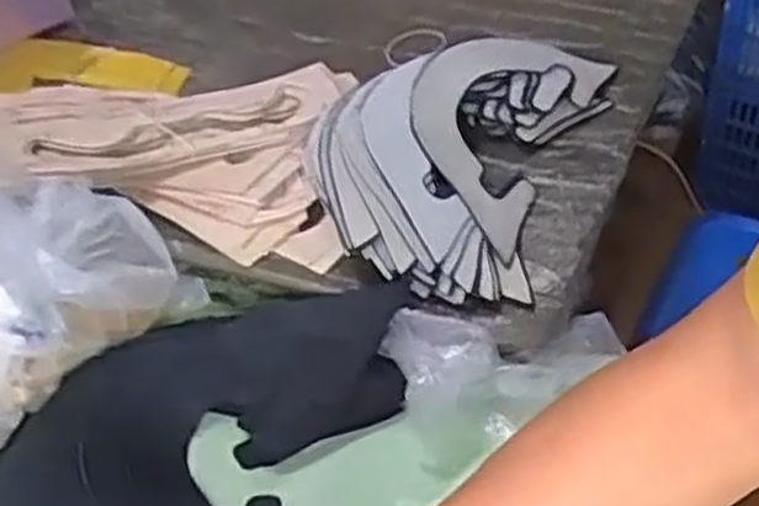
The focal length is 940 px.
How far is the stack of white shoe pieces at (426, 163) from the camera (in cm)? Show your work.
Edge pixels: (330, 107), (611, 107)
Physical size ≈ 20.6 cm
Size in the image = 611 - 330 = 281 px
Depth = focal length × physical size / size in the image = 940 × 20.6 / 281 = 68.9 cm
